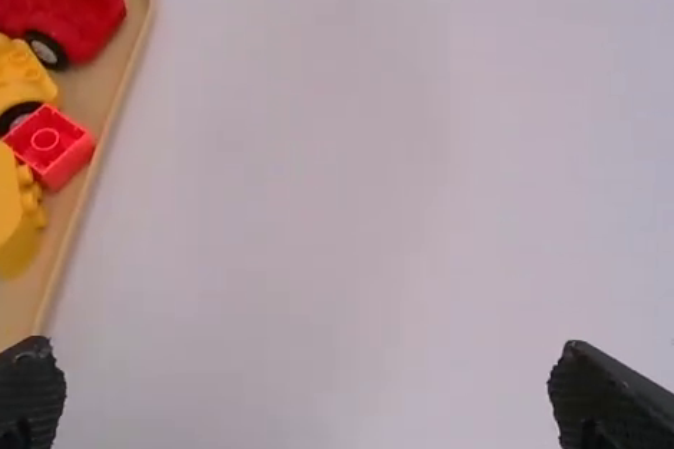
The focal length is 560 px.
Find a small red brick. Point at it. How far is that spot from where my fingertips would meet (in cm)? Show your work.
Where the fingertips would meet: pixel (304, 372), depth ≈ 9.5 cm
Small red brick: pixel (48, 147), depth ≈ 28.9 cm
Forward = object depth − fingertip depth = 28.9 − 9.5 = 19.4 cm
Right of the fingertips ≈ -13.2 cm
Down from the fingertips ≈ -4.6 cm
Total distance = √(forward² + right² + down²) = √(19.4² + (-13.2)² + (-4.6)²) = 23.9 cm
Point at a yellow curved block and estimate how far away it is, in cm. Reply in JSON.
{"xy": [5, 204], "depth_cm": 25.2}
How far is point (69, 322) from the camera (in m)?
0.261
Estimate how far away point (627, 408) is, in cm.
7.4
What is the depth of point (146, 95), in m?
0.333
